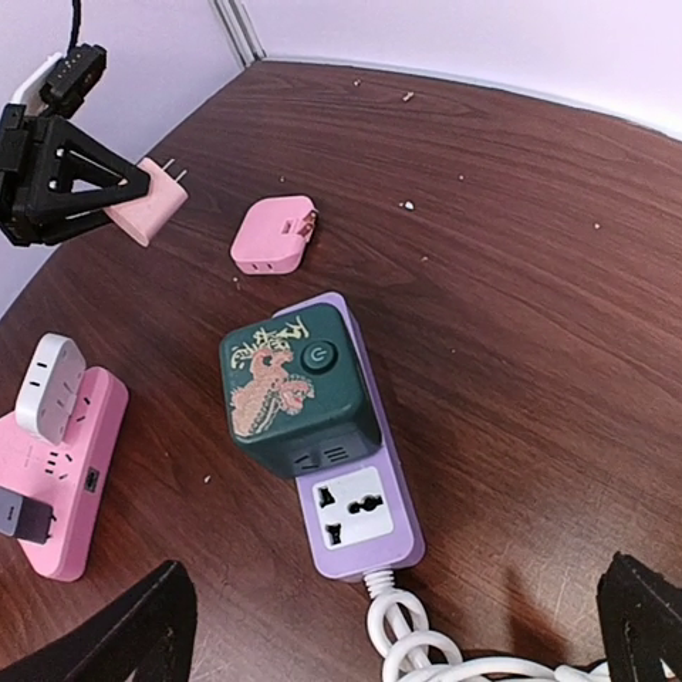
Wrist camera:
Starting at the white plug seen at column 47, row 397 in the picture, which direction, left or right, leads horizontally to the purple USB socket block seen at column 398, row 543? right
Split the photo with one vertical cut so the dark green plug seen at column 300, row 411 and the pink socket block seen at column 63, row 475 land in different parts: is the dark green plug seen at column 300, row 411 in the right or left part? right
Does nudging the white plug seen at column 47, row 397 toward the right edge of the picture mean closing in on the dark green plug seen at column 300, row 411 sideways? yes
Is the pink socket block seen at column 63, row 475 more or less of a hazard to an arm working on the left side of the view than to one on the right? more
Ranked by vertical place in the image, with rank 1 nearest the top edge, which of the purple USB socket block seen at column 398, row 543 or the dark green plug seen at column 300, row 411 has the lower-numbered rank? the dark green plug
